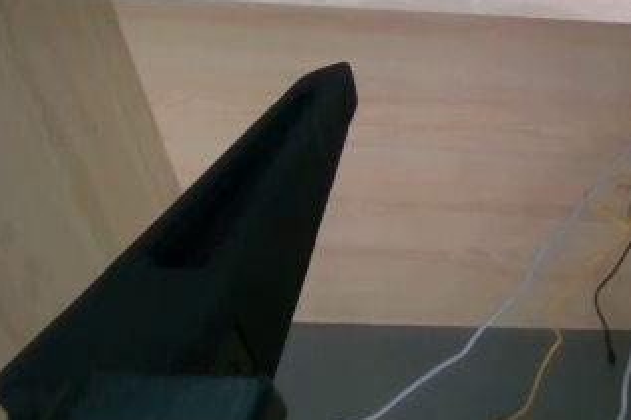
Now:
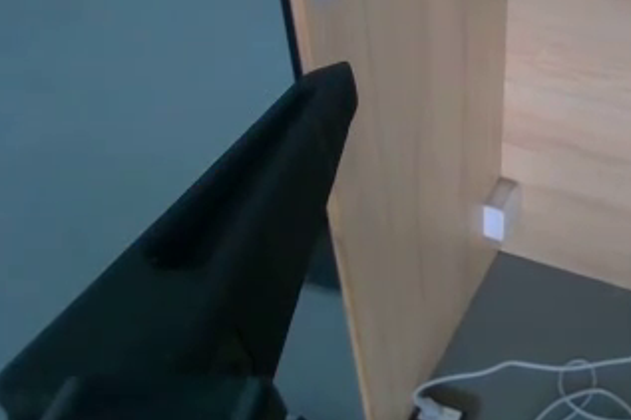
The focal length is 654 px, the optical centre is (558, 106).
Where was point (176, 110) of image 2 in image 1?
out of view
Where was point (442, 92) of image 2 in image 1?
[22, 182]
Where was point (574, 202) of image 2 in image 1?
hidden
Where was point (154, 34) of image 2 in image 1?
out of view
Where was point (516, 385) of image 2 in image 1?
out of view
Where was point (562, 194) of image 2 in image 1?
hidden
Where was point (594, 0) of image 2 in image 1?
[228, 33]
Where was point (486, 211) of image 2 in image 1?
hidden
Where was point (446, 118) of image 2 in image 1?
[45, 209]
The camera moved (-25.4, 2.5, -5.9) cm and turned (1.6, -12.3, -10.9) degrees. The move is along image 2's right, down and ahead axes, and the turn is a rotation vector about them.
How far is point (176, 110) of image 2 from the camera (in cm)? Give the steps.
In image 1: out of view, so can't triangulate
Estimated depth ≈ 166.3 cm
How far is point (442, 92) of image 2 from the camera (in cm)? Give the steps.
In image 1: (22, 182)
Lens distortion: small
Without the rotation = (22, 182) rotated by (-1.6, 12.3, 10.9) degrees = (218, 112)
Disparity in x = 218 - 442 = -224 px
Pixels from centre = 218 - 558 = -340 px
Depth = (focal length · move right - pixels from centre · move ahead) / disparity = (654 · (-25.4) - (-340) · (-5.9)) / (-224) = (-16611.6 - 2006) / (-224) = -18617.6 / (-224) = 83.1 cm
